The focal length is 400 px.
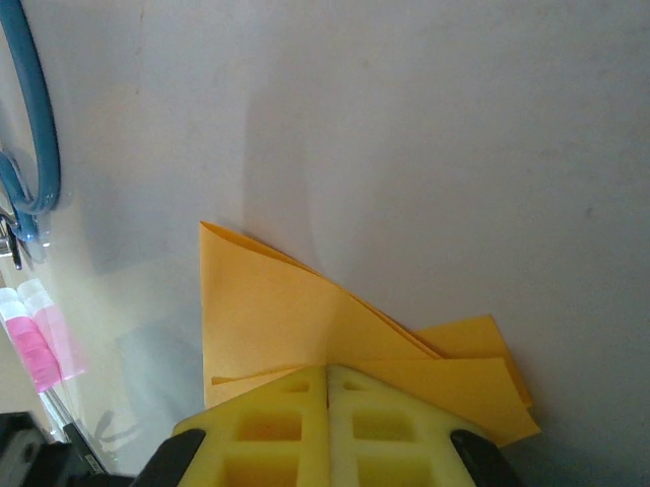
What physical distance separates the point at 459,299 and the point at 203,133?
0.248 feet

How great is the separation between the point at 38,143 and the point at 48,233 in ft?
0.33

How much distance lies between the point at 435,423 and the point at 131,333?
177mm

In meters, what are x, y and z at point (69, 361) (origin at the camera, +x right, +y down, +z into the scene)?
(-0.230, 0.107, 0.359)

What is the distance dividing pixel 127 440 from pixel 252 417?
270mm

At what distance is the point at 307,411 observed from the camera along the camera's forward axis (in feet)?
0.23

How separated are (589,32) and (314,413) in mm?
66

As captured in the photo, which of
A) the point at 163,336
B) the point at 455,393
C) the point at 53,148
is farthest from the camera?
the point at 53,148

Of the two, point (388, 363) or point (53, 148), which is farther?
point (53, 148)

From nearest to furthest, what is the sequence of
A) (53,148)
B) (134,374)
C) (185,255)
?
(185,255)
(53,148)
(134,374)

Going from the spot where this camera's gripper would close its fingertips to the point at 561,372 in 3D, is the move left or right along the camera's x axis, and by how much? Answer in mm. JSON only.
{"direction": "right", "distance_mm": 33}

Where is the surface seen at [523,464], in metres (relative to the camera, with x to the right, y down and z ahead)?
(0.034, 0.037, 0.066)

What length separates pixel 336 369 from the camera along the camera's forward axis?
86 mm

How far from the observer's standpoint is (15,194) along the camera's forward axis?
265 millimetres

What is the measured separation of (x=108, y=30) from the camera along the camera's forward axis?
124mm

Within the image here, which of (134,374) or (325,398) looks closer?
(325,398)

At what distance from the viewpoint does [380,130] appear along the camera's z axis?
0.07 meters

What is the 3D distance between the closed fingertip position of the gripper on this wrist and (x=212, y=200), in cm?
5.8

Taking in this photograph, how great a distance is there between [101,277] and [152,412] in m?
0.08

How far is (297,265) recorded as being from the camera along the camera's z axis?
0.09 m

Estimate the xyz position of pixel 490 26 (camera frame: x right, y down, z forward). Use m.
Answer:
(0.022, -0.028, 0.051)

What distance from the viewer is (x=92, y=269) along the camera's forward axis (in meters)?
0.21

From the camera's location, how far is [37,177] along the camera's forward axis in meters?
0.24

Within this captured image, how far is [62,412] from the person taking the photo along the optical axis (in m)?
0.52

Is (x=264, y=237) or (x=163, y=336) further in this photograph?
(x=163, y=336)

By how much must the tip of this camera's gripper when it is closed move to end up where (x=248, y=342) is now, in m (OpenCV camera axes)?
(-0.022, -0.007, 0.014)

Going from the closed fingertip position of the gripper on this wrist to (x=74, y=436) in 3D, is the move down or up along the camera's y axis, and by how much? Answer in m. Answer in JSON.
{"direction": "down", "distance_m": 0.188}
